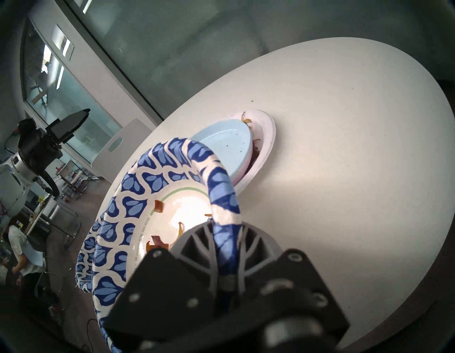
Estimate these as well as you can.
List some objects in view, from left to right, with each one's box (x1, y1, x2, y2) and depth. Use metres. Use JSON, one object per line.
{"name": "white plastic chair", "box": [91, 119, 151, 183], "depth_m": 1.008}
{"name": "brown food scrap", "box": [146, 236, 169, 252], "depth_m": 0.193}
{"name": "brown food scrap", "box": [154, 200, 164, 213], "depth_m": 0.210}
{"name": "light blue bowl", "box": [191, 119, 252, 185], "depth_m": 0.304}

